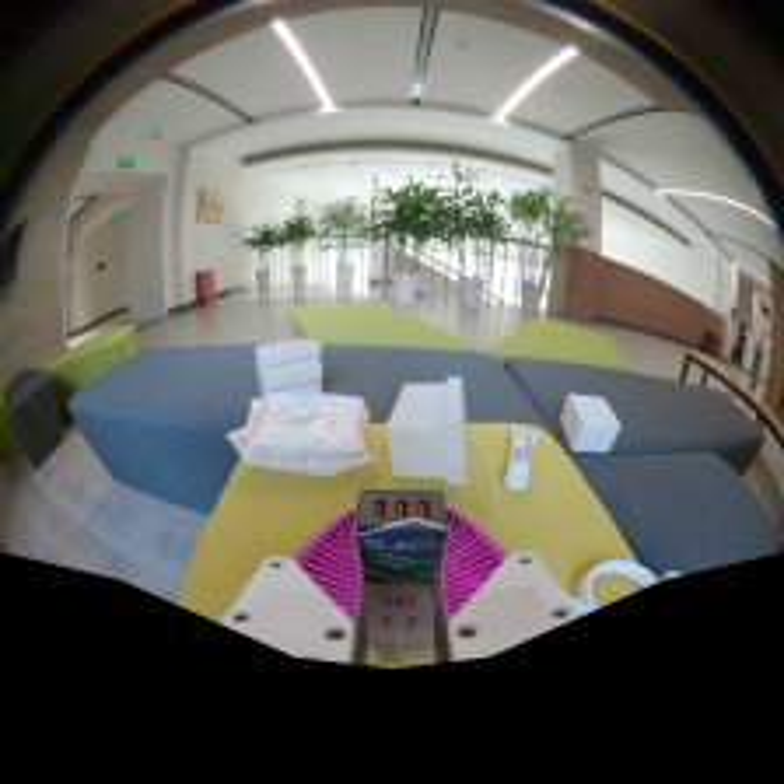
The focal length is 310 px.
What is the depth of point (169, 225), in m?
3.163
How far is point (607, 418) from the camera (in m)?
0.422
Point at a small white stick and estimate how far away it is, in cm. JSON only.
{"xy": [519, 456], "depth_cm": 31.3}
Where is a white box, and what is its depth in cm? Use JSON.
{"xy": [428, 432], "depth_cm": 28.7}
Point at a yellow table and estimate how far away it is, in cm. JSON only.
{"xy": [253, 512], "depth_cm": 25.9}
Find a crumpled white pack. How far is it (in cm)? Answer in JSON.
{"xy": [302, 432], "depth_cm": 32.1}
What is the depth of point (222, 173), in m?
3.923
